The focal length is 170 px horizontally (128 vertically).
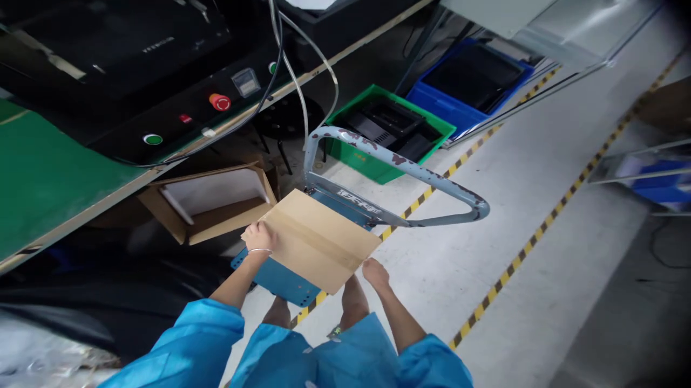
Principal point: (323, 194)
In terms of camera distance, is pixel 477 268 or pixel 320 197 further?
pixel 477 268

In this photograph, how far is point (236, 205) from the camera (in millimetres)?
975

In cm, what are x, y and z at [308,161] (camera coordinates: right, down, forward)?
(-4.3, -12.6, 48.9)

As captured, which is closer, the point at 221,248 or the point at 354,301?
the point at 354,301

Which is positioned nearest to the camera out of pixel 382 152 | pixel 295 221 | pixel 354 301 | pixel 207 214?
pixel 382 152

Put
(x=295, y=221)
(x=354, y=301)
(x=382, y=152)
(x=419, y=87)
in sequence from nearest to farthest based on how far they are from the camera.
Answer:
1. (x=382, y=152)
2. (x=295, y=221)
3. (x=354, y=301)
4. (x=419, y=87)

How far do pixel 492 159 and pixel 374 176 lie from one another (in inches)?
36.43

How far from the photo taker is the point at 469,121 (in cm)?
99.1

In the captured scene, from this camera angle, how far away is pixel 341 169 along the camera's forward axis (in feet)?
3.879

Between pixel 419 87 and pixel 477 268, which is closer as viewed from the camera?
pixel 419 87

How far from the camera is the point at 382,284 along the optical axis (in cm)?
41.2

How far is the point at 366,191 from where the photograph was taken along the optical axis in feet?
3.920

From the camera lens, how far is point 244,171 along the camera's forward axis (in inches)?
36.88

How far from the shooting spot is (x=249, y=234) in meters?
0.479

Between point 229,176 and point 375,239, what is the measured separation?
2.619ft

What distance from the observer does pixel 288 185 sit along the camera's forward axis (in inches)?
44.93

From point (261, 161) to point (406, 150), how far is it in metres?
0.759

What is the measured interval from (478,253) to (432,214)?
493 mm

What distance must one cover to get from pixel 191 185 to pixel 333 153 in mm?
826

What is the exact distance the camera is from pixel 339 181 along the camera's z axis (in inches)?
46.54

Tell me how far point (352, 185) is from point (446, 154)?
0.754 m

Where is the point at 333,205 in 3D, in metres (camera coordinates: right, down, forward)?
(0.057, 0.072, 0.949)

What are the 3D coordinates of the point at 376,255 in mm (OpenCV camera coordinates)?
(335, 500, 1081)
